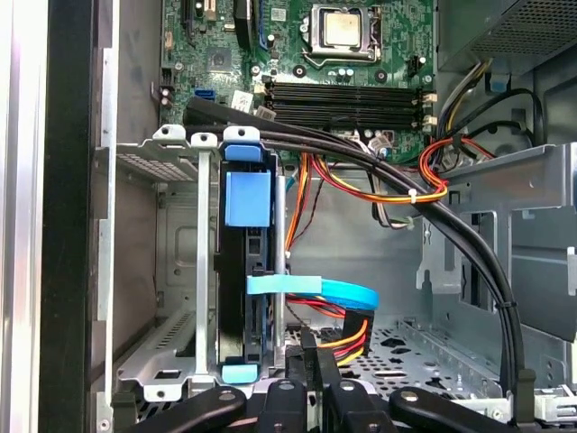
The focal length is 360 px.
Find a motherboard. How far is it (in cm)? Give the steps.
Pixel: (321, 65)
Edges: (160, 81), (433, 81)
Span in the image = 433 - 160 = 273 px
Real span ~ 24.3 cm
Depth = focal length * real span / span in the image = 360 * 24.3 / 273 = 32.0 cm
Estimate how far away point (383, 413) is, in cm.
8.9
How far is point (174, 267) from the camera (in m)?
0.316
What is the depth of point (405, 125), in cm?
31.7
